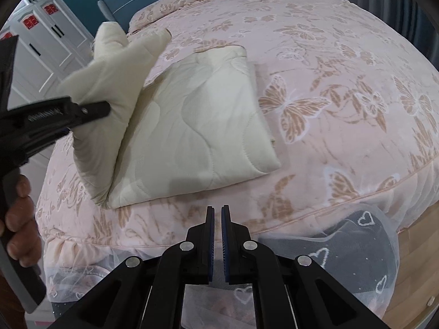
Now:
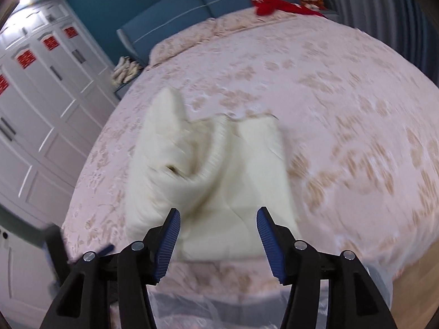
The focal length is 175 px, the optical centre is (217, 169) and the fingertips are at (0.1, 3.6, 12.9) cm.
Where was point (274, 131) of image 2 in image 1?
[240, 56]
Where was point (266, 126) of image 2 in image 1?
[231, 51]
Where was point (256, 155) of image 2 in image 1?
[215, 72]
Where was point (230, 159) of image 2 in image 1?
[187, 82]
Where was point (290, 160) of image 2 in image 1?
[263, 90]
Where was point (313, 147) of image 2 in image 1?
[291, 79]
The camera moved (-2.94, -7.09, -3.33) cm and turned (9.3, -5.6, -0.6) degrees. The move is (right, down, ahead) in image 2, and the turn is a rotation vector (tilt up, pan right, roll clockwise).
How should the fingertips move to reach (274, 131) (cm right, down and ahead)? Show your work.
Same point in image 1: (240, 56)
Lens distortion: too large to triangulate
Estimated depth: about 27.9 cm
Right of the camera: about 9.6 cm
Down from the camera: about -6.3 cm
From the fingertips = (right, down, depth) - fingertips = (9.6, -6.3, 27.9) - (0.1, 3.6, 12.9) = (9.5, -9.9, 15.0) cm
Would closing now pinch that exact spot? no
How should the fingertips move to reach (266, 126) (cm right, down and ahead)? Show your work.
Same point in image 1: (231, 51)
Lens distortion: too large to triangulate
Estimated depth: about 29.1 cm
Right of the camera: about 8.5 cm
Down from the camera: about -7.6 cm
From the fingertips = (right, down, depth) - fingertips = (8.5, -7.6, 29.1) - (0.1, 3.6, 12.9) = (8.4, -11.2, 16.2) cm
Would closing now pinch that exact spot? no
